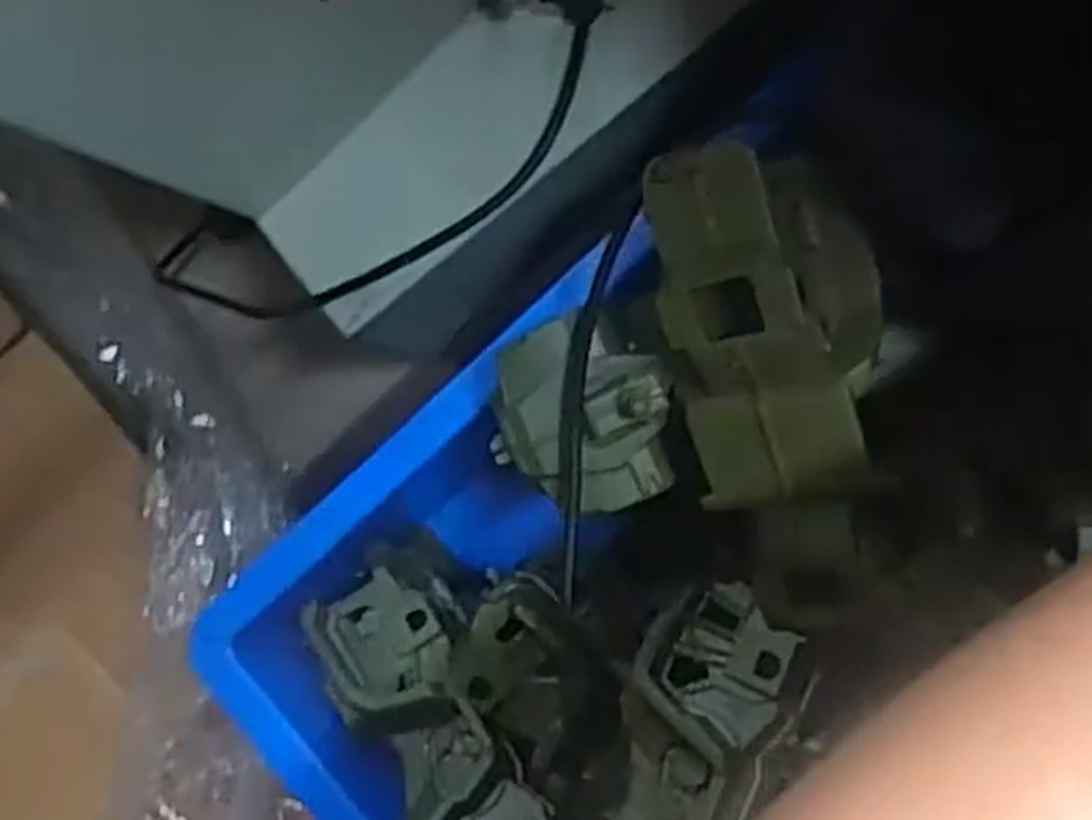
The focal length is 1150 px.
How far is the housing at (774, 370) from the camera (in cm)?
40.6
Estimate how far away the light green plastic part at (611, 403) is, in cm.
44.8
